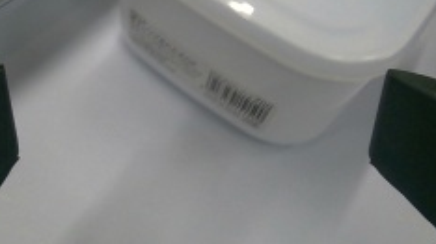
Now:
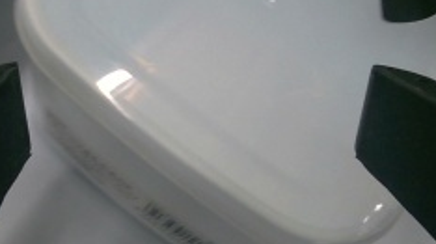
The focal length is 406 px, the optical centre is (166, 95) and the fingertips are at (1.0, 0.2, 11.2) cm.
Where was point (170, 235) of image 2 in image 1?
[227, 108]
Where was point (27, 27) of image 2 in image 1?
out of view
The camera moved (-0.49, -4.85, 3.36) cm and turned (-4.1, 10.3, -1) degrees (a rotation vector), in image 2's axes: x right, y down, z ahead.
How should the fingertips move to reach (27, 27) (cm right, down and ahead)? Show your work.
In image 1: out of view, so can't triangulate
Estimated depth ≈ 9.6 cm
Right of the camera = (x − centre x) × depth / focal length = (27 − 166) × 9.6 / 406 = -3.3 cm
Down from the camera = (y − centre y) × depth / focal length = (27 − 95) × 9.6 / 406 = -1.6 cm
Offset = (right, down, depth) − fingertips = (-3.3, -1.6, 9.6) − (1.0, 0.2, 11.2) = (-4.3, -1.8, -1.6) cm
If I closed now, would that point be between the fingertips? no
